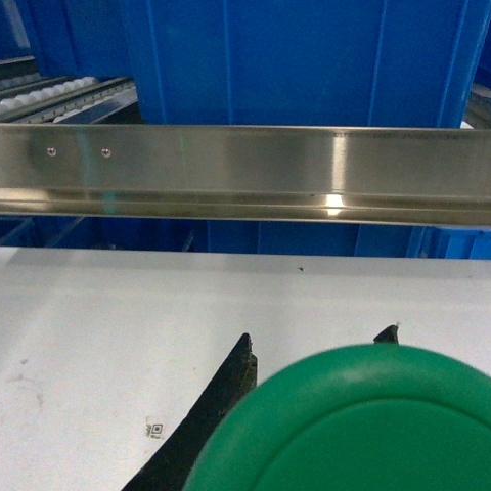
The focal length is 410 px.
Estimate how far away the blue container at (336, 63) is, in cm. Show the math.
Physical span: about 31.2 cm
Endpoints: (132, 63), (476, 63)
Apparent span = 476 - 132 = 344 px
Depth = focal length * physical span / apparent span = 410 * 31.2 / 344 = 37.2 cm
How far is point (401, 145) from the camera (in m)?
0.374
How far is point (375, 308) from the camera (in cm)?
44.0
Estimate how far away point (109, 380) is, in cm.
37.6
